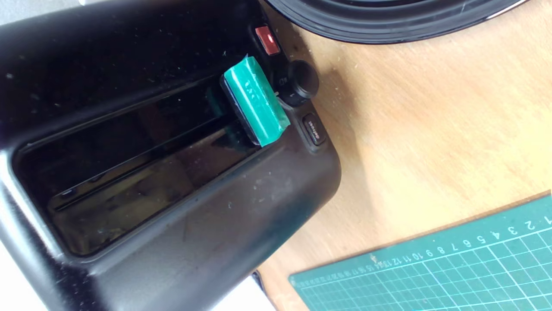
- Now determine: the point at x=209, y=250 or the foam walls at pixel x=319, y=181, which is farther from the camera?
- Not in frame
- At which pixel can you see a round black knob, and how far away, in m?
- x=299, y=82, 0.253 meters
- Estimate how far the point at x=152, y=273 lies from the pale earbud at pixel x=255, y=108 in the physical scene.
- Pale earbud not found
